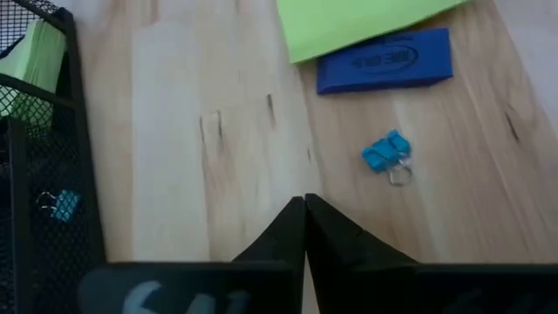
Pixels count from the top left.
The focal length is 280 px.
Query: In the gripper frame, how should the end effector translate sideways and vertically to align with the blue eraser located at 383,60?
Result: The alignment correction needed for the blue eraser located at 383,60 in the gripper frame is 2.7 cm to the right and 5.4 cm up.
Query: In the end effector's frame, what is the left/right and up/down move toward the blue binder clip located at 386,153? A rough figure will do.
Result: For the TCP to aim directly at the blue binder clip located at 386,153, the required in-plane correction is 1 inch right and 1 inch up.
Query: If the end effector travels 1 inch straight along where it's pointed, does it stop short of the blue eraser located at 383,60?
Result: No
